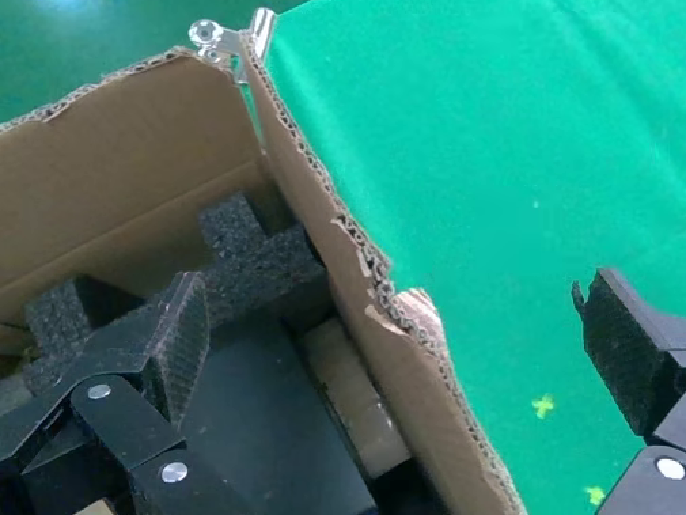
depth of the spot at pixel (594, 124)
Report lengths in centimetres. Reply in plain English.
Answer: The spot at pixel (594, 124) appears at a camera distance of 50.4 cm.
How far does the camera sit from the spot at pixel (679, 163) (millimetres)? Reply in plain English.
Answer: The camera is separated from the spot at pixel (679, 163) by 499 mm.
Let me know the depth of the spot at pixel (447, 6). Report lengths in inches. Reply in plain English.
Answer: The z-distance from the camera to the spot at pixel (447, 6) is 20.7 in.
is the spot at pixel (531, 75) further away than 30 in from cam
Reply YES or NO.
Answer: NO
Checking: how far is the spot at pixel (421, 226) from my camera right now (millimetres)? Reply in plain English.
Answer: The spot at pixel (421, 226) is at a depth of 484 mm.
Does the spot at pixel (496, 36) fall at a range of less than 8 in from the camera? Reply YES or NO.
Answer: NO
